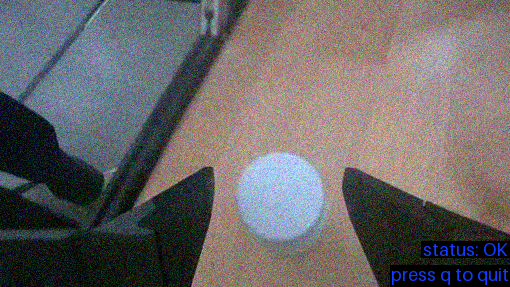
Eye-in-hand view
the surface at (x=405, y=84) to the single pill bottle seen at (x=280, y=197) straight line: 0.141 metres
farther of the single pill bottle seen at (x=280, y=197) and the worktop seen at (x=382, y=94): the worktop
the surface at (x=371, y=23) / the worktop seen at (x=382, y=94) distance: 0.068 metres
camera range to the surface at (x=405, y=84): 0.175 metres
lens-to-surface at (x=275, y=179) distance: 0.092 metres
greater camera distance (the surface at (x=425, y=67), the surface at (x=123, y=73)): the surface at (x=123, y=73)
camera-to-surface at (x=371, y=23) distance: 0.202 metres
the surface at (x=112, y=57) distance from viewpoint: 1.421 metres
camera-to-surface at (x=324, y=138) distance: 0.171 metres
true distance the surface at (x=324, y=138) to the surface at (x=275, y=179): 0.090 metres
